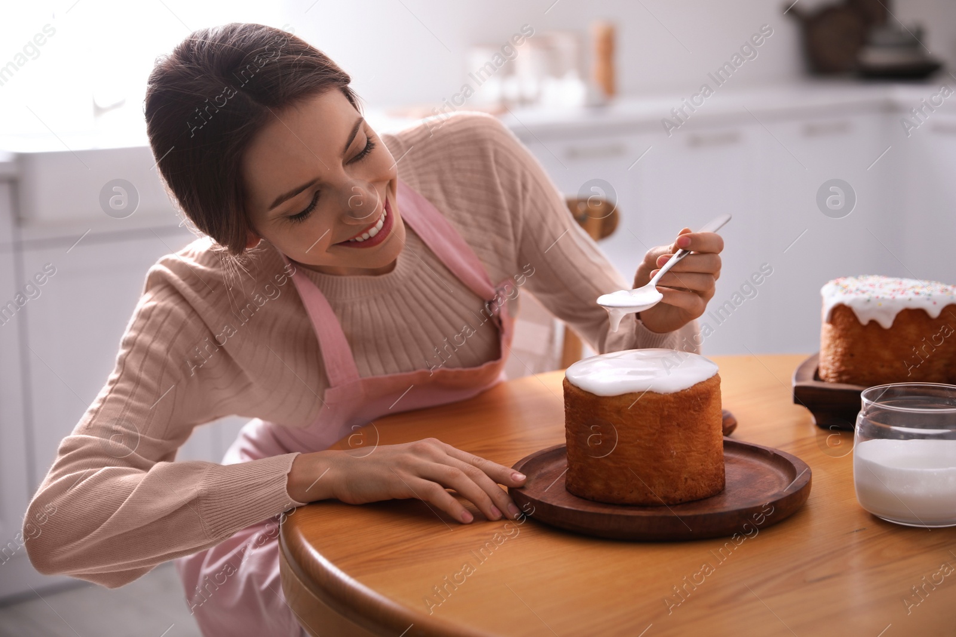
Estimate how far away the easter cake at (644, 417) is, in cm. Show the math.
Endpoints: (565, 425), (722, 425)
Actual size ≈ 13.7 cm
Apparent size = 722 − 565 = 157 px
Focal length ≈ 960 px
Depth = focal length × actual size ÷ apparent size = 960 × 13.7 ÷ 157 = 83.8 cm
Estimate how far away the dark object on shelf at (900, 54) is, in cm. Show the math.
Endpoints: (857, 61), (942, 63)
Actual size ≈ 31.1 cm
Apparent size = √((942 − 857)² + (63 − 61)²) = 85 px
Depth = focal length × actual size ÷ apparent size = 960 × 31.1 ÷ 85 = 351.2 cm
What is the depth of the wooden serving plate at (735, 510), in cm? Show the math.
Endpoints: (511, 496), (810, 487)
Actual size ≈ 25.3 cm
Apparent size = √((810 − 511)² + (496 − 487)²) = 299 px
Depth = focal length × actual size ÷ apparent size = 960 × 25.3 ÷ 299 = 81.2 cm
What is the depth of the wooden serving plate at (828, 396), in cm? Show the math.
Endpoints: (793, 374), (856, 419)
Actual size ≈ 8.5 cm
Apparent size = √((856 − 793)² + (419 − 374)²) = 77 px
Depth = focal length × actual size ÷ apparent size = 960 × 8.5 ÷ 77 = 106.0 cm
